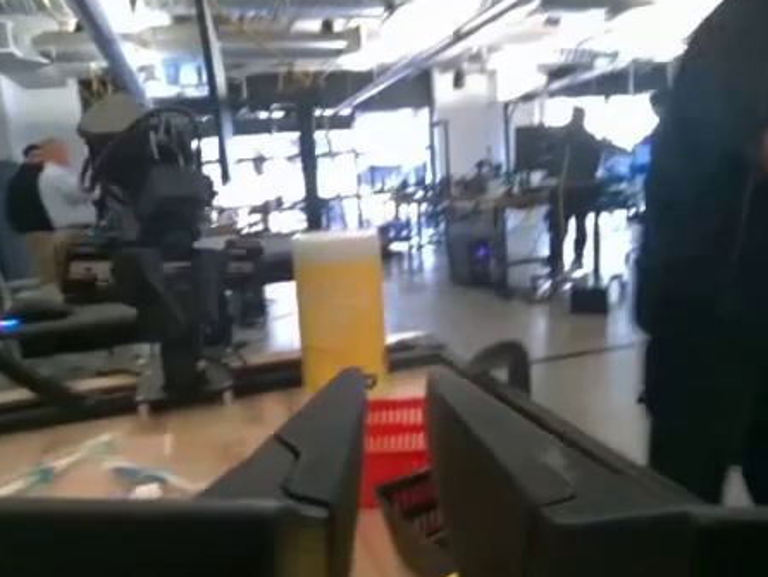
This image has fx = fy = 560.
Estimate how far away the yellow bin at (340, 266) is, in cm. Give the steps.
Physical size ≈ 10.1 cm
Edges: (298, 315), (382, 311)
Size in the image = √((382 - 298)² + (315 - 311)²) = 84 px
Depth = focal length · physical size / size in the image = 560 · 10.1 / 84 = 67.3 cm
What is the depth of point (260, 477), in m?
0.063
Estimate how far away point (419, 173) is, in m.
4.818
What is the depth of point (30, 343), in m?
0.993
